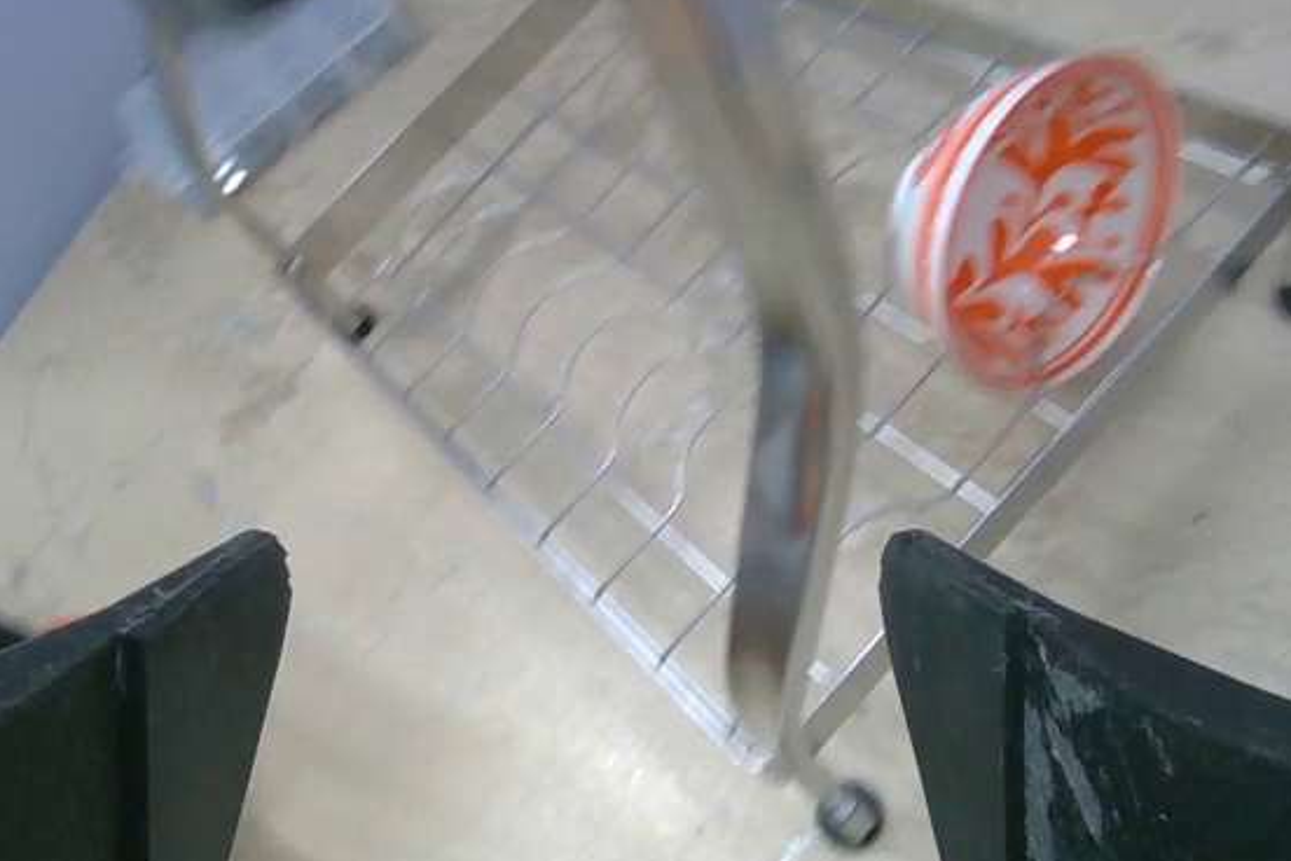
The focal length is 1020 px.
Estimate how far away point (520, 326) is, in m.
0.539
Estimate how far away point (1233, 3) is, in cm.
45.9
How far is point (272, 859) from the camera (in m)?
0.449
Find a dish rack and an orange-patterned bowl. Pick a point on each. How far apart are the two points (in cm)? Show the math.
Dish rack: at (592, 270), depth ≈ 53.7 cm
Orange-patterned bowl: at (1046, 195), depth ≈ 33.6 cm
Gap across the image ≈ 15.1 cm
Depth gap = 53.7 - 33.6 = 20.1 cm
Total distance = √(gap across the image² + depth gap²) = √(15.1² + 20.1²) = 25.1 cm
